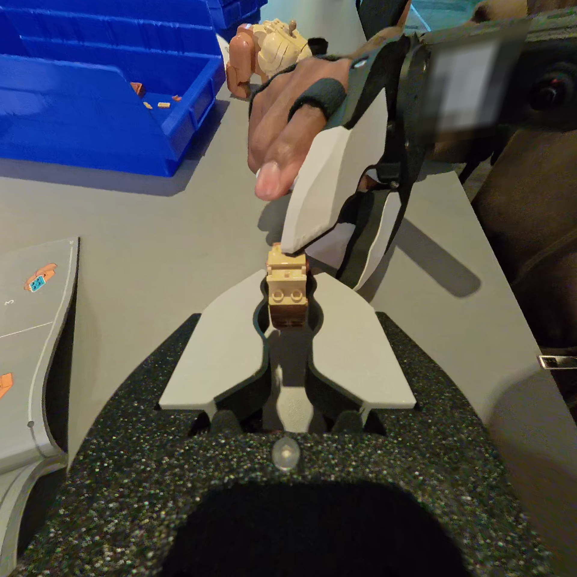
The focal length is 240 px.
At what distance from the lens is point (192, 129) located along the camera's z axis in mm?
276

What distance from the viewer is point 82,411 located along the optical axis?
159 mm

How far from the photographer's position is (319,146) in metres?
0.105

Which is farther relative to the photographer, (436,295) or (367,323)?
(436,295)

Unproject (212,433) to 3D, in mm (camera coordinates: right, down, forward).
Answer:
(-18, 34, 56)

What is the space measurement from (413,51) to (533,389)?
230 mm

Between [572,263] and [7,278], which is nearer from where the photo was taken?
[572,263]

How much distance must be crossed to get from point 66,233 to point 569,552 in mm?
429

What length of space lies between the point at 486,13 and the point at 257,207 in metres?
0.276

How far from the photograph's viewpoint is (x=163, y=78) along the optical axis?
0.353 m

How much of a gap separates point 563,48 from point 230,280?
224 millimetres

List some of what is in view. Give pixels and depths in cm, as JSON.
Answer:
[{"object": "grey table", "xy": [156, 218], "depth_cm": 24.7}, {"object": "instruction sheet", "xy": [37, 328], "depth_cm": 17.3}]

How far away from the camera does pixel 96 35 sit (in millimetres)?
324

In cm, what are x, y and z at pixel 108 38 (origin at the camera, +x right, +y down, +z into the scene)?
(-24.3, -33.7, 32.6)

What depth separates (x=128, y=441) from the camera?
5.6 centimetres

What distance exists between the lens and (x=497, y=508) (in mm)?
45

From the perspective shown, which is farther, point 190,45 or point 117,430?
point 190,45

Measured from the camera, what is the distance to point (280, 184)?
113 mm
